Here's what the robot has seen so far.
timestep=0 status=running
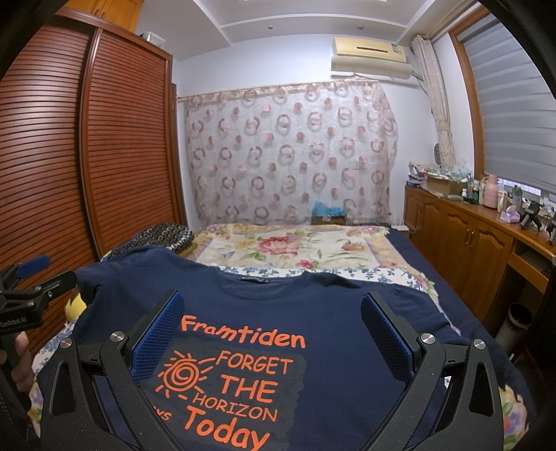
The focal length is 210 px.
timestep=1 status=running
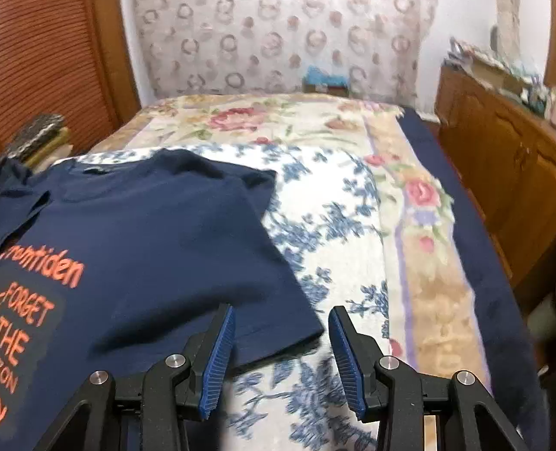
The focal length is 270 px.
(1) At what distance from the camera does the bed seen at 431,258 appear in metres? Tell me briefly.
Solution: 0.50 m or so.
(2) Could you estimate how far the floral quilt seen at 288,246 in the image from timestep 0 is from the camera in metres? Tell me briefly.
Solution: It's about 1.28 m away.
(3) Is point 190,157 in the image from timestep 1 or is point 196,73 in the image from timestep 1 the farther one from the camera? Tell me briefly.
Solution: Point 196,73 in the image from timestep 1, it's more distant.
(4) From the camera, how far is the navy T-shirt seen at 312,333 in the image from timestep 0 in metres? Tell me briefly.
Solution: 0.28 m or so.
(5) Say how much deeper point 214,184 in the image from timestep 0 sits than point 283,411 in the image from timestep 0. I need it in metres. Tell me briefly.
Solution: It's 2.10 m deeper.
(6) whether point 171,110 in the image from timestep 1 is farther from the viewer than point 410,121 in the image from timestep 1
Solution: Yes
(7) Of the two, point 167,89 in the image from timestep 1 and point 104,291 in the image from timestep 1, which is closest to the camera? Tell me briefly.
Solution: Point 104,291 in the image from timestep 1.
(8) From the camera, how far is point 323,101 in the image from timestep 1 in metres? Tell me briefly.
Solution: Close to 1.20 m.
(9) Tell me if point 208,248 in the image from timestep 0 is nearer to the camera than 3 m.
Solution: Yes
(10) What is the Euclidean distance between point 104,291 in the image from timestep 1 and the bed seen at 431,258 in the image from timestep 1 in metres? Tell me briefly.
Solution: It's about 0.57 m.
